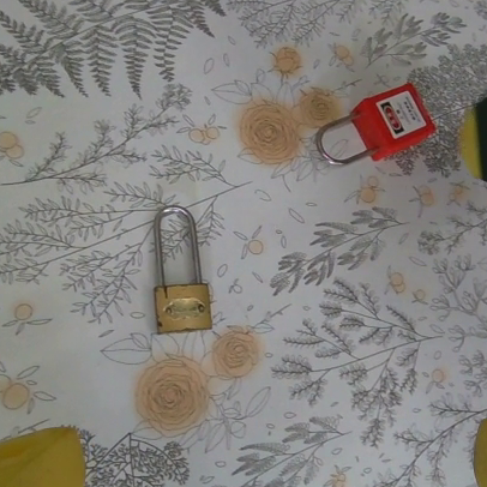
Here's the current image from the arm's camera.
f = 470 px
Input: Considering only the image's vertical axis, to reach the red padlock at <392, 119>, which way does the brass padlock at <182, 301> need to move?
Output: up
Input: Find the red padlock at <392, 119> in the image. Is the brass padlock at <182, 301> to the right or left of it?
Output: left
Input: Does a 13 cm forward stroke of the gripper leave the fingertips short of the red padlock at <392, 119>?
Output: yes
